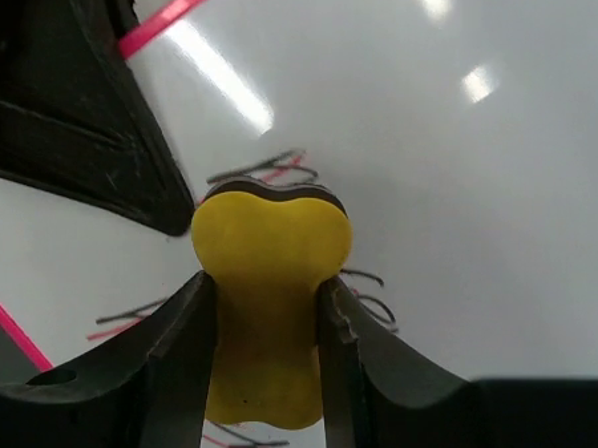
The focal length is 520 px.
<question>So how far is the yellow eraser near column 267, row 249 from point column 129, row 311?</question>
<answer>around 0.101 meters</answer>
<question>How far back from the lens is the yellow eraser near column 267, row 249?</question>
<answer>around 0.127 meters</answer>
<question>How far is point column 150, row 52 from where the picture was taken?</question>
<answer>around 0.172 meters</answer>
<question>Seen from the camera, which is farther off, point column 129, row 311 or point column 461, row 166?</question>
<answer>point column 129, row 311</answer>
